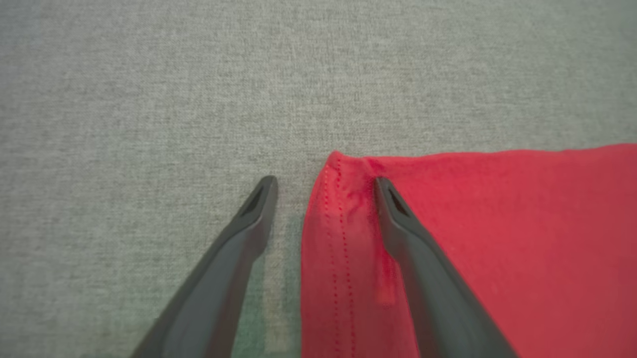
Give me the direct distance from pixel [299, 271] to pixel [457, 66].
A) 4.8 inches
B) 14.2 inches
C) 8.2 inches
A
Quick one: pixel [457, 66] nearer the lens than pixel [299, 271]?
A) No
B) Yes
A
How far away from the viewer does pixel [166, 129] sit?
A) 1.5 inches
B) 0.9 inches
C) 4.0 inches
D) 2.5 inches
C
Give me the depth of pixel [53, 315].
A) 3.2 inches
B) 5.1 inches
A
